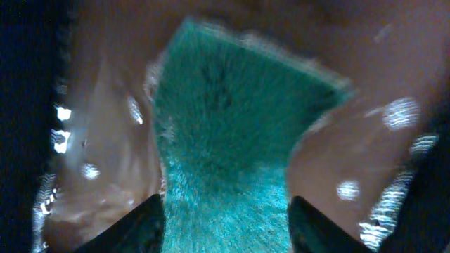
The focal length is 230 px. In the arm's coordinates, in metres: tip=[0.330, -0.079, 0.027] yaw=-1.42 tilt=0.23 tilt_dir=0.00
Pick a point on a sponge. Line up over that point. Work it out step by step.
Sponge: pixel (225, 133)
Spot straight below the gripper: (223, 193)
Offset right in the image: about 0.000 m
Offset up in the image: about 0.028 m
Image right, in the arm's axes = (cos(yaw), sin(yaw)) = (cos(-1.42), sin(-1.42)) = (0.150, -0.989)
Image up, in the arm's axes = (-sin(yaw), cos(yaw)) = (0.989, 0.150)
Move = offset right * image right + offset up * image up = 0.000 * (0.150, -0.989) + 0.028 * (0.989, 0.150) = (0.028, 0.004) m
New position = tip + move = (0.330, -0.079) + (0.028, 0.004) = (0.358, -0.075) m
Length of the move = sqrt(0.028^2 + 0.004^2) = 0.028 m
Lined up before the move (within 0.02 m)? 0.028 >= 0.02, so no
